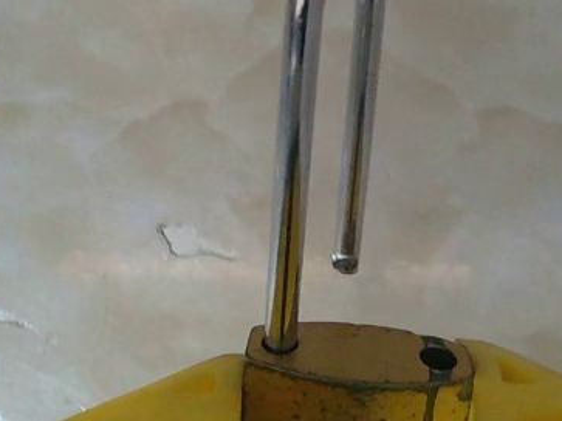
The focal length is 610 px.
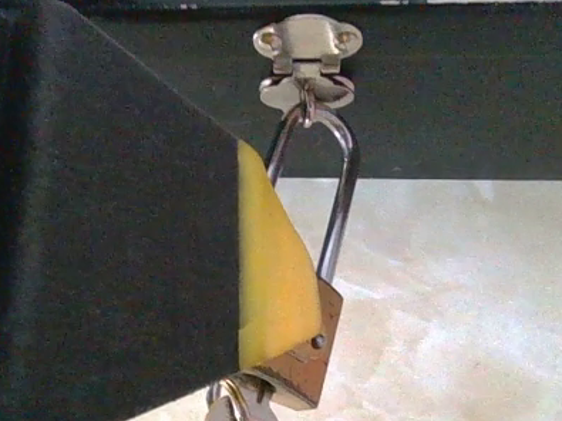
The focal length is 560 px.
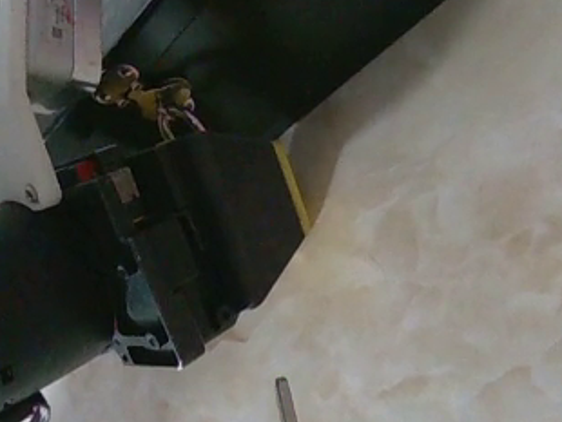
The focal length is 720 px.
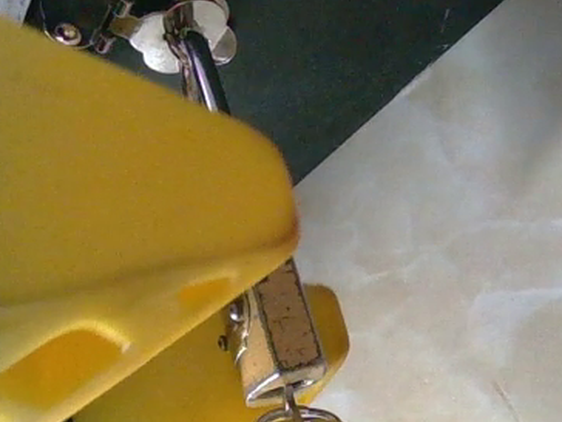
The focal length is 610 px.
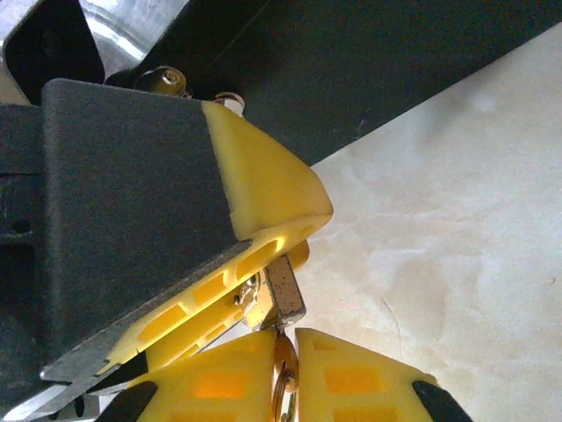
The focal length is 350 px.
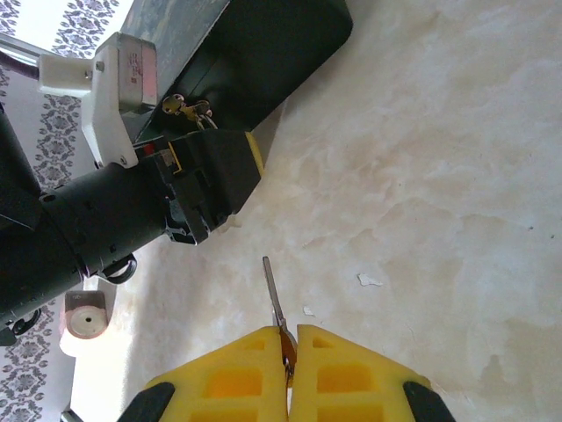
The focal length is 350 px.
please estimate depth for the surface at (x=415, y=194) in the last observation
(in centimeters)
19.0
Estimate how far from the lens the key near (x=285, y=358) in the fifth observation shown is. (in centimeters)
8.7
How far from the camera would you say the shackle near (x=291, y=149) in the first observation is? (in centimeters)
7.9
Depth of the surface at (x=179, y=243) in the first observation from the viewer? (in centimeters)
13.2
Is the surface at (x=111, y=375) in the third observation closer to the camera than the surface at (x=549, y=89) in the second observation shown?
No
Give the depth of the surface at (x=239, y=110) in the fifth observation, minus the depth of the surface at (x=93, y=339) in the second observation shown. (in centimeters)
5.9
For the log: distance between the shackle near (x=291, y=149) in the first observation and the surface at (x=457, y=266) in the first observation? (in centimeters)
5.9
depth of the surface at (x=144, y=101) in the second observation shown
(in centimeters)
7.5
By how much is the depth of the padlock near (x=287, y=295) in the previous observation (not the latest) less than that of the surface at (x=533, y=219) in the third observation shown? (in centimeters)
12.5
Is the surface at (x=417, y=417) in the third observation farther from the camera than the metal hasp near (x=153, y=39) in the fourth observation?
Yes
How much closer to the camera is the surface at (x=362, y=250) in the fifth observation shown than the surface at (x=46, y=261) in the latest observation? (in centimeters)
4.0
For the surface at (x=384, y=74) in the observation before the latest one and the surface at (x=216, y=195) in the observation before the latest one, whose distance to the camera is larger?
surface at (x=384, y=74) in the observation before the latest one
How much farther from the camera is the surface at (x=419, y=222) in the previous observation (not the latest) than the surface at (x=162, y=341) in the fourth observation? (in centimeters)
5.3
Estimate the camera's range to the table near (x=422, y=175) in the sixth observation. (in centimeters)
18.8
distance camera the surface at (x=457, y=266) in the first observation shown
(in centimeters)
12.3
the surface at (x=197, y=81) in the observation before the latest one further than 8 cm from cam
Yes
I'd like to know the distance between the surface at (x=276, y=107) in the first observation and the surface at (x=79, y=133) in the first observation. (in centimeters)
4.1
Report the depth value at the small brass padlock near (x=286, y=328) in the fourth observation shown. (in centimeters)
9.4
